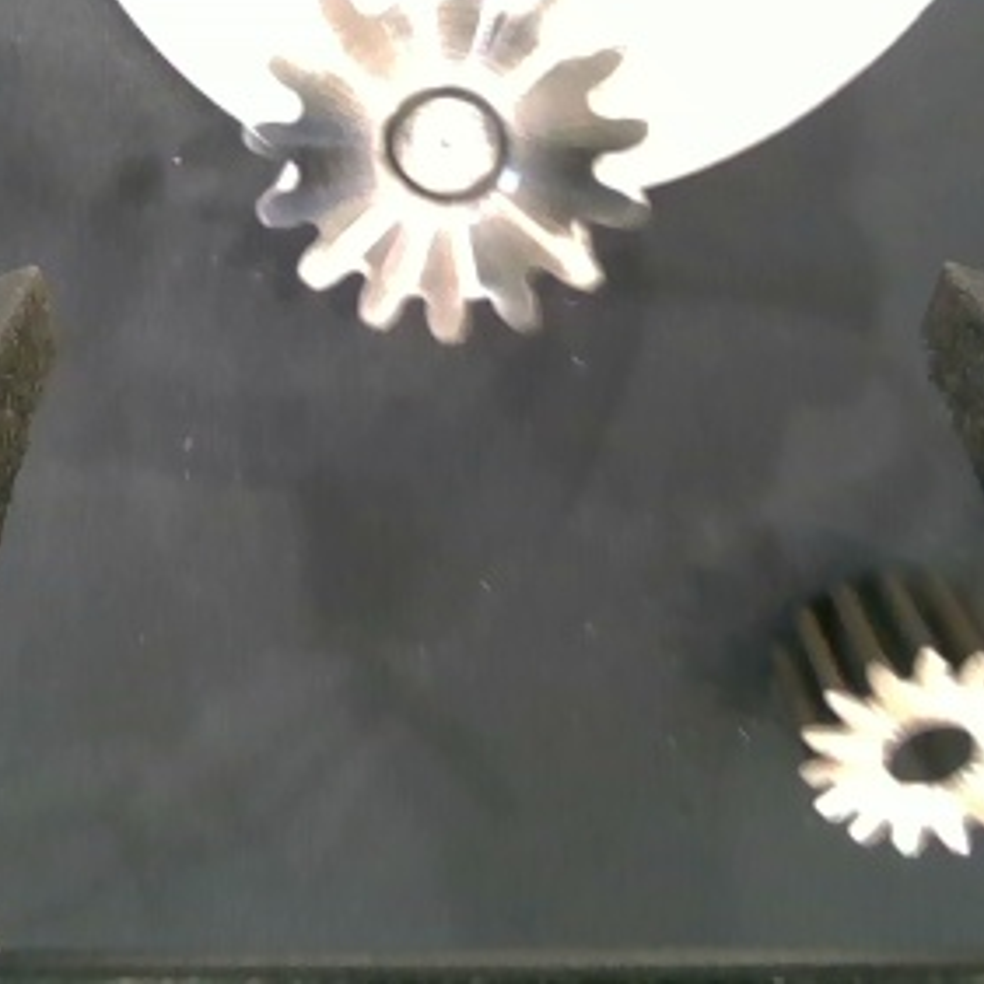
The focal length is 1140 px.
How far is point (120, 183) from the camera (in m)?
0.186
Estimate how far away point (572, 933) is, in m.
0.241
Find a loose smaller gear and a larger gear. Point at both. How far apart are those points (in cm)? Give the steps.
Loose smaller gear: pixel (933, 740), depth: about 18.9 cm
Larger gear: pixel (449, 141), depth: about 13.0 cm
Gap in the image plane: about 12.2 cm
Depth gap = 18.9 - 13.0 = 5.9 cm
Straight-line distance = sqrt(gap in the image plane^2 + depth gap^2) = sqrt(12.2^2 + 5.9^2) = 13.6 cm
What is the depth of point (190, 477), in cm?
20.6
